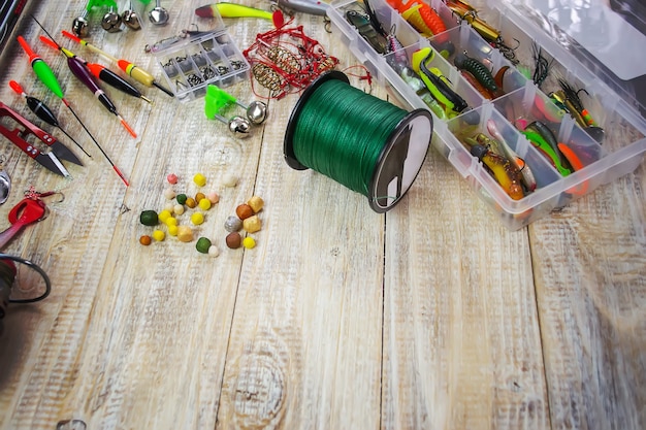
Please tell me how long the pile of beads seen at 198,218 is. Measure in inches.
3.5 inches
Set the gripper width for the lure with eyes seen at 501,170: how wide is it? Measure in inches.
0.6 inches
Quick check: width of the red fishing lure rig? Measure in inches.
2.9 inches
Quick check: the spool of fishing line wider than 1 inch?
yes
